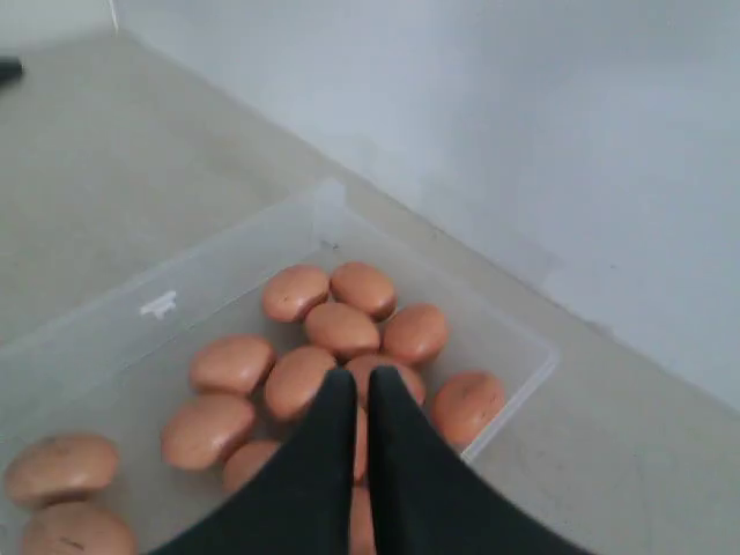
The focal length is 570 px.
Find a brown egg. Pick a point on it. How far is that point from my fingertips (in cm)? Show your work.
Where the fingertips would meet: pixel (365, 405), depth: about 12.0 cm
Brown egg: pixel (67, 467), depth: about 31.1 cm
Forward = object depth - fingertip depth = 31.1 - 12.0 = 19.1 cm
Right of the fingertips: about -16.2 cm
Down from the fingertips: about 8.4 cm
Distance = sqrt(forward^2 + right^2 + down^2) = sqrt(19.1^2 + (-16.2)^2 + 8.4^2) = 26.4 cm
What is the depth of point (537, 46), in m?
0.41
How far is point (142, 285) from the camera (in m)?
0.39
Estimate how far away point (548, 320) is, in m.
0.49
